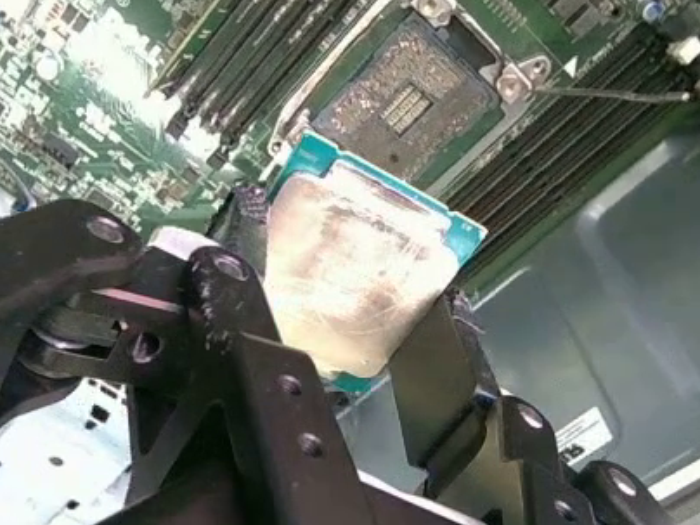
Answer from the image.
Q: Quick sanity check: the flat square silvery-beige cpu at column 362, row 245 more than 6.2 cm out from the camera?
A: yes
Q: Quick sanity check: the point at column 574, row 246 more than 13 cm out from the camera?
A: yes
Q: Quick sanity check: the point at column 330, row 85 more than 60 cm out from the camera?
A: no
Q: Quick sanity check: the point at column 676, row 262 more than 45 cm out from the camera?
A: no
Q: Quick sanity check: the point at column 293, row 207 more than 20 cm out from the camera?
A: no
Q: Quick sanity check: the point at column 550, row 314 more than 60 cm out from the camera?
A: no
